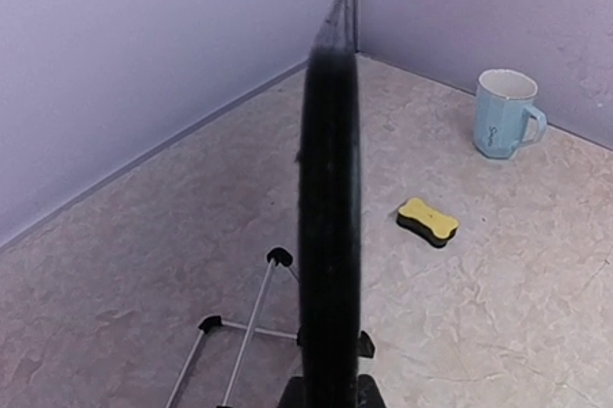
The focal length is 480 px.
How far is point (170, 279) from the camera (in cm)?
51.2
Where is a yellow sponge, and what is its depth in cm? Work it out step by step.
Location: (417, 216)
Edges: (401, 206), (451, 236)
Apparent span = sqrt((451 - 401)**2 + (236 - 206)**2) = 58 px
True span ~ 7.0 cm
Depth = focal length * true span / apparent span = 480 * 7.0 / 58 = 57.9 cm
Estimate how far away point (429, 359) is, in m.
0.42
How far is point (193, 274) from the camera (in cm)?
51.8
